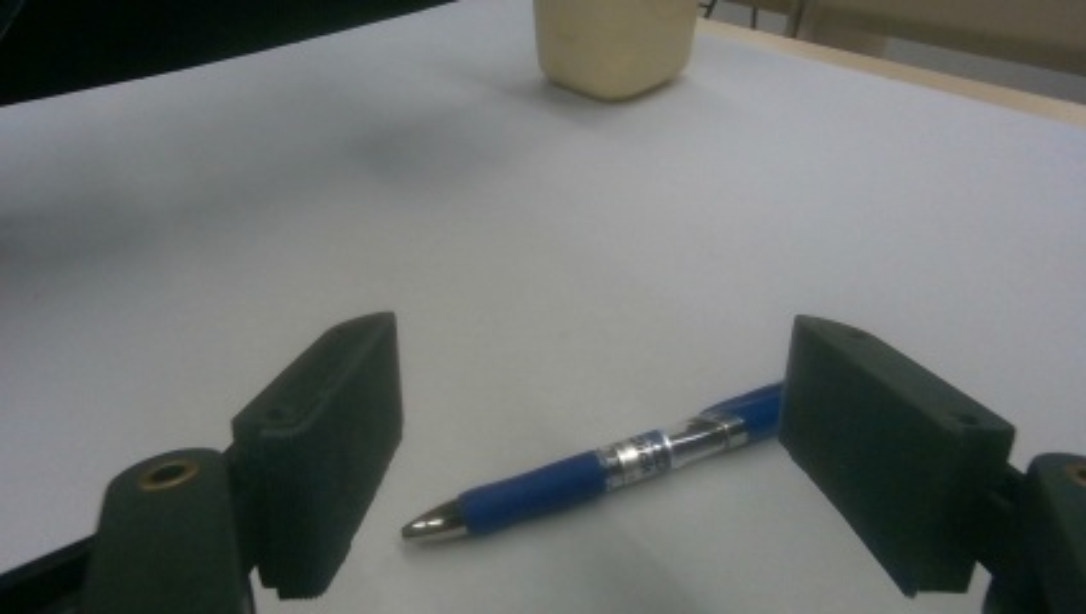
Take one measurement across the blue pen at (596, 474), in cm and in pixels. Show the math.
True span ≈ 1.2 cm
Endpoints: (588, 450), (603, 494)
Span in pixels = √((603 − 588)² + (494 − 450)²) = 46 px
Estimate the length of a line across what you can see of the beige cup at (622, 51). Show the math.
True span ≈ 9.6 cm
Endpoints: (539, 51), (690, 51)
Span in pixels = 690 − 539 = 151 px
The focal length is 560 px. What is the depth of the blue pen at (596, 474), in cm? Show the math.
Distance from the camera = focal length × true span ÷ span in pixels = 560 × 1.2 ÷ 46 = 14.6 cm
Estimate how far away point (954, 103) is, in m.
0.33
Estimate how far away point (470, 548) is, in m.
0.15
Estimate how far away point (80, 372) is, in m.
0.20
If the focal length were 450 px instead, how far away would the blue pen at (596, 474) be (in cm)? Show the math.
Distance from the camera = focal length × true span ÷ span in pixels = 450 × 1.2 ÷ 46 = 11.7 cm
